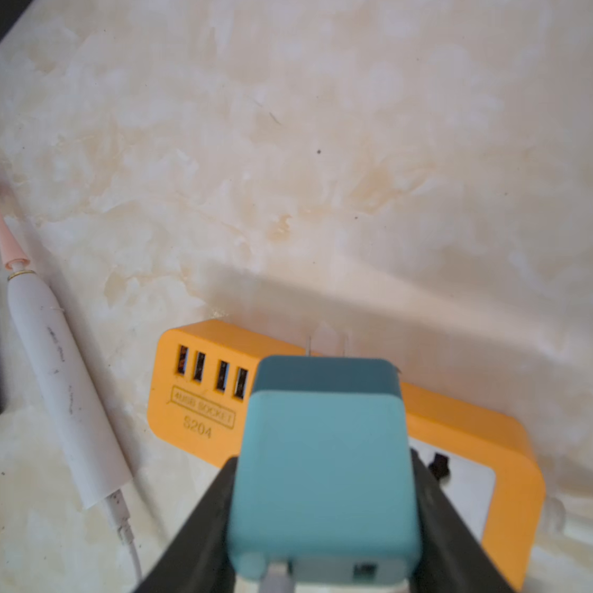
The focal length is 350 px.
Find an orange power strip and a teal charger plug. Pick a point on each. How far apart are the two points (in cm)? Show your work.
Orange power strip: at (210, 354), depth ≈ 15.1 cm
Teal charger plug: at (322, 506), depth ≈ 7.2 cm
Offset in the image plane ≈ 5.0 cm
Depth offset = 15.1 − 7.2 = 7.9 cm
Straight-line distance = √(offset in the image plane² + depth offset²) = √(5.0² + 7.9²) = 9.3 cm
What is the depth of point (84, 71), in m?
0.211
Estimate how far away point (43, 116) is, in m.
0.224
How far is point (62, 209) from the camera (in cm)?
21.9
